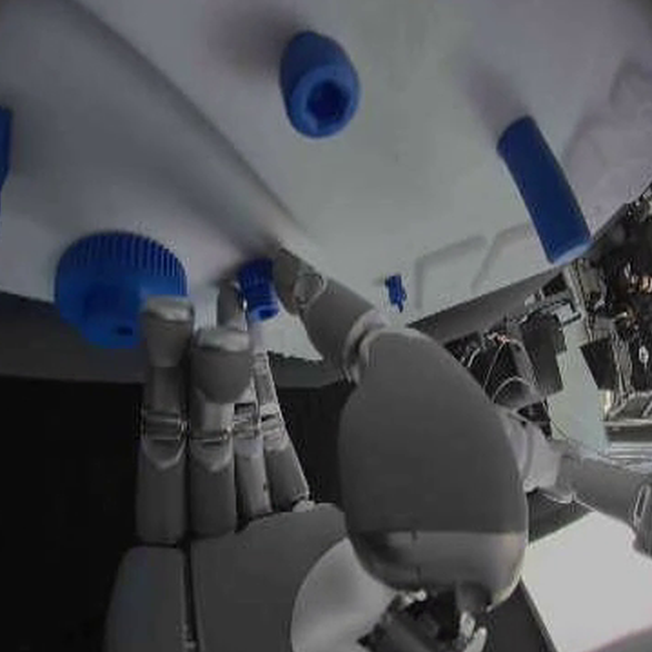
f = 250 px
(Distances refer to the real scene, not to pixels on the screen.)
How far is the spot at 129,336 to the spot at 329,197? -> The 3D distance between the spot at 129,336 and the spot at 329,197 comes to 0.096 metres.
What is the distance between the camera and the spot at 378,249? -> From the lens, the spot at 378,249 is about 0.138 metres away.
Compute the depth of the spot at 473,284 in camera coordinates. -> Measured from the camera, the spot at 473,284 is 0.225 metres away.
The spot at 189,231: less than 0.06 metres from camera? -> no
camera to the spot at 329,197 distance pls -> The range from the camera to the spot at 329,197 is 0.083 metres.
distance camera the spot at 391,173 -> The distance from the camera to the spot at 391,173 is 0.081 metres.
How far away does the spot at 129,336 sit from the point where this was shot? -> The z-distance from the camera to the spot at 129,336 is 0.088 metres.
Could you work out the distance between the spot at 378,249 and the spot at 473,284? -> In the real scene, the spot at 378,249 and the spot at 473,284 are separated by 0.148 metres, point to point.
